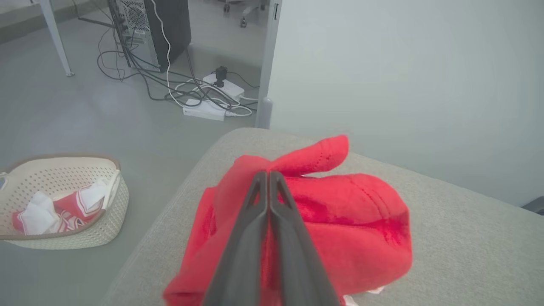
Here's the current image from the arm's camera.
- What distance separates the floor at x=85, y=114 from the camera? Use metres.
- Around 0.914 metres.
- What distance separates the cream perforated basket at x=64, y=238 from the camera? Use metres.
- Around 0.449 metres.
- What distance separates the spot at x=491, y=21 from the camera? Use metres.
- Around 0.390 metres.
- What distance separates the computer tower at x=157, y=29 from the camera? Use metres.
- Around 1.047 metres.
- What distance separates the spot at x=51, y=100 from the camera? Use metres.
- Around 0.949 metres.
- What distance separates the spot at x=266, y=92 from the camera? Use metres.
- Around 0.695 metres.
